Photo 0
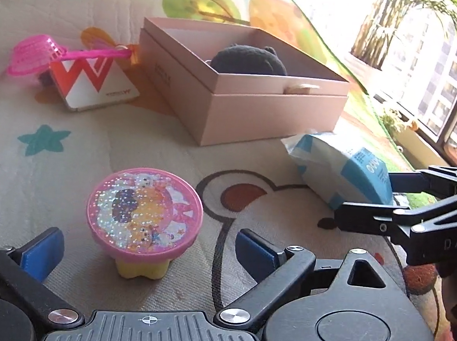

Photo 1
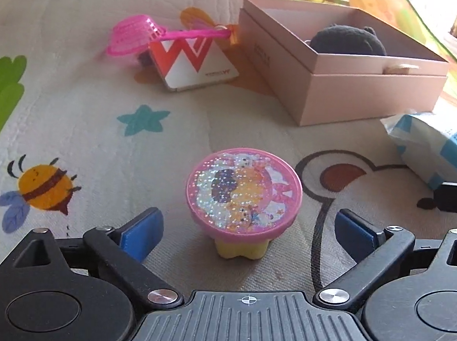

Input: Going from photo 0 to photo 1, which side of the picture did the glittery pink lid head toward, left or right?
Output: right
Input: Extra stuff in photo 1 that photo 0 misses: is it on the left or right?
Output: left
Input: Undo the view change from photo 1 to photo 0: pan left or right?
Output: left
